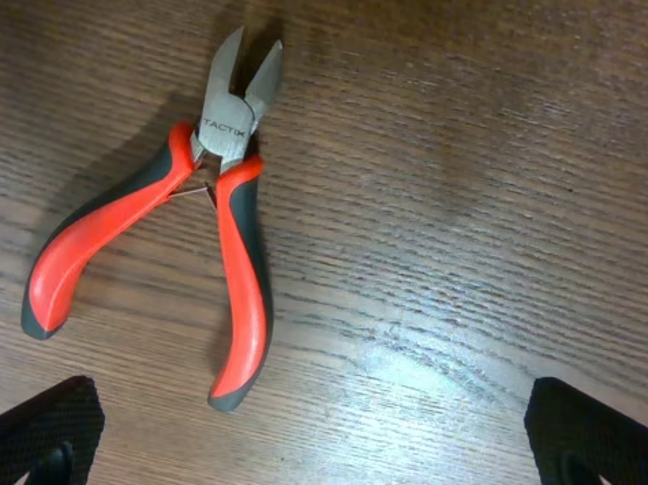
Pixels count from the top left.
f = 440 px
fingers to the handle at (126, 203) forward along the gripper's axis (inches):
1.4
jaw alignment to the handle at (126, 203) (inches; use signs: + is right and down):
(-1.9, -1.3)
